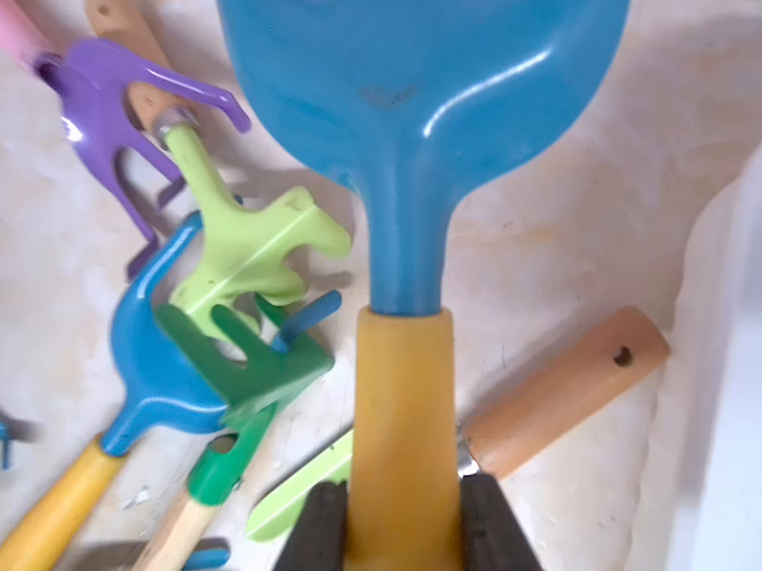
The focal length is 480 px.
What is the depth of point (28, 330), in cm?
24.6
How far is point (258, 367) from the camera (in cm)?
17.8
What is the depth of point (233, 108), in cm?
21.8
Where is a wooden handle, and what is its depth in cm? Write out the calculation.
Pixel: (617, 354)
Opposite edges: (474, 455), (656, 326)
Span in pixels = sqrt((656 - 474)**2 + (455 - 326)**2) = 223 px
Actual span ~ 7.9 cm
Depth = focal length * actual span / span in pixels = 480 * 7.9 / 223 = 17.0 cm
